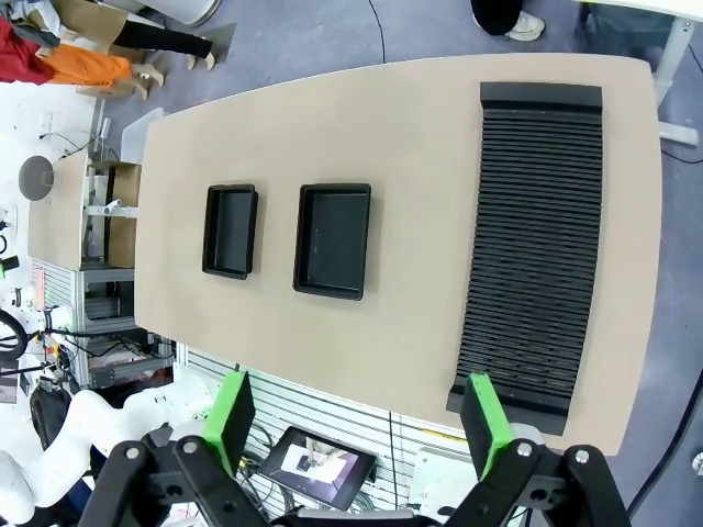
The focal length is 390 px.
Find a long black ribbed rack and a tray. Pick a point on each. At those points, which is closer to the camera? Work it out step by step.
Long black ribbed rack: pixel (540, 183), depth: about 48.9 cm
Tray: pixel (333, 211), depth: about 68.4 cm
Comparison: 48.9 < 68.4
Answer: long black ribbed rack
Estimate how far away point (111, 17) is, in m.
1.482
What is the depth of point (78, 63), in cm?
183.3
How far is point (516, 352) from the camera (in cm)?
51.6
